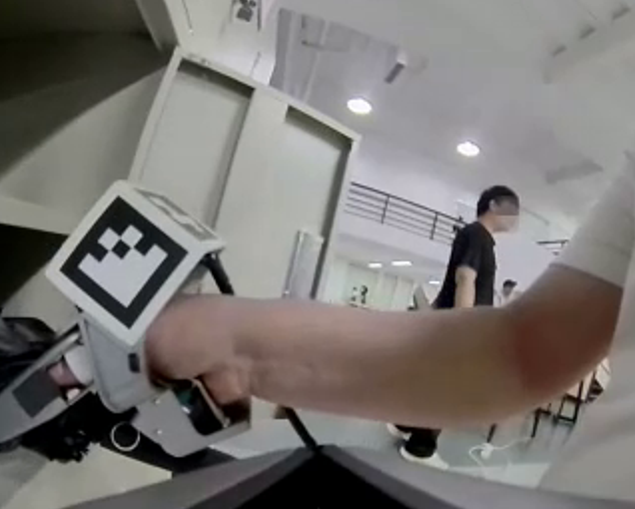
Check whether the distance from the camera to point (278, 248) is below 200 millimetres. no
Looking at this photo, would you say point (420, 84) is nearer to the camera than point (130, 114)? no
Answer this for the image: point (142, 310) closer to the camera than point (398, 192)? yes
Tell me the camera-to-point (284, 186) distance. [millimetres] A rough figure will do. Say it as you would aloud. three hundred seventy millimetres
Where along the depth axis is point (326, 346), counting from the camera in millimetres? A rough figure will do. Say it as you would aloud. one hundred seventy-one millimetres
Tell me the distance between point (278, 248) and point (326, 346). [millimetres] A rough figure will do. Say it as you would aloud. two hundred fourteen millimetres
